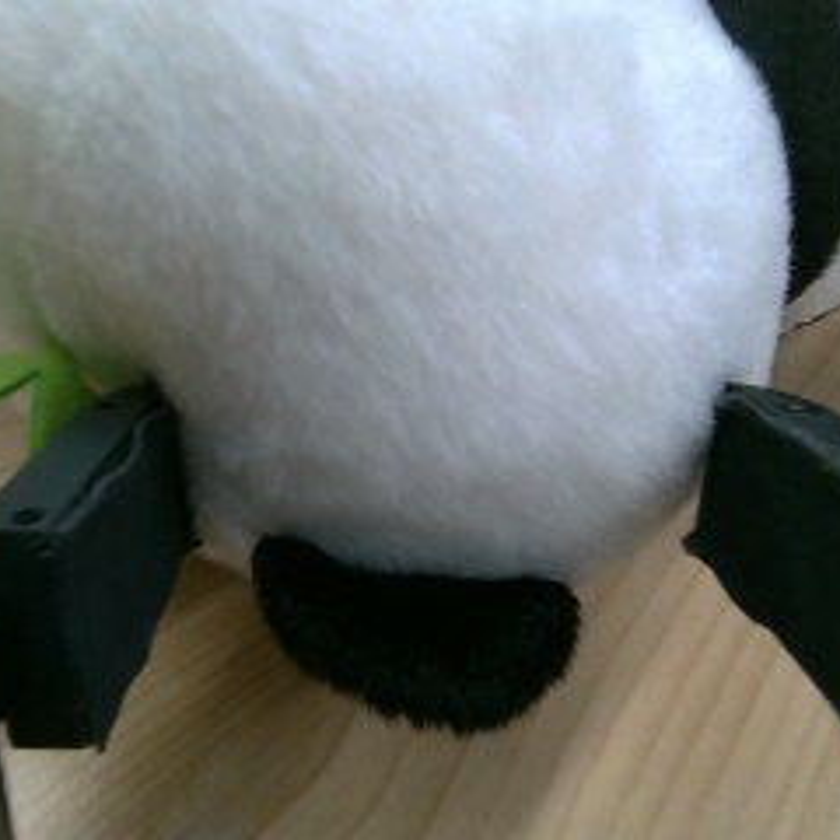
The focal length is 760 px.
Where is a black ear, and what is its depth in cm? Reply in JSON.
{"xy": [446, 649], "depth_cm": 8.1}
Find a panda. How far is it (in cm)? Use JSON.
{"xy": [442, 229], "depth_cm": 7.3}
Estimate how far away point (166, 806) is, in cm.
11.3
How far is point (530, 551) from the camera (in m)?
0.085
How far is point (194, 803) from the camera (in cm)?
11.4
